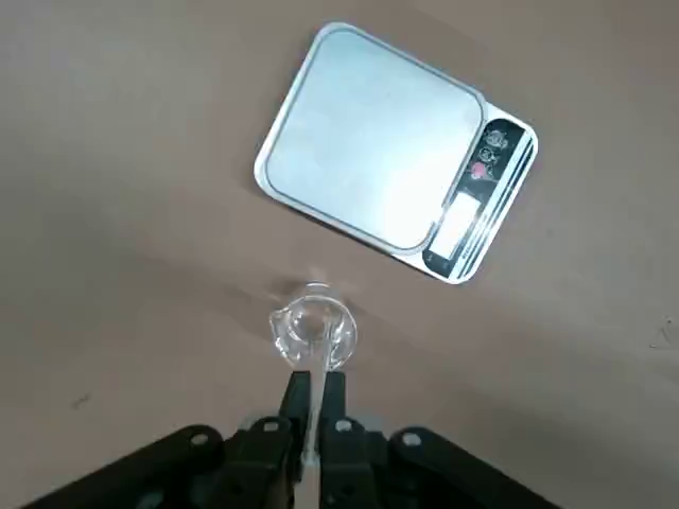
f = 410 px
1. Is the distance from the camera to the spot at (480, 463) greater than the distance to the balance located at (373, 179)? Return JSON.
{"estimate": false}
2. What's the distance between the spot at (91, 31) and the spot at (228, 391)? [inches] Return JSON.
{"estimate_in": 12.8}
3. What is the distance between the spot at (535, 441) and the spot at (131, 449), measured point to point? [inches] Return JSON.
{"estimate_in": 14.9}
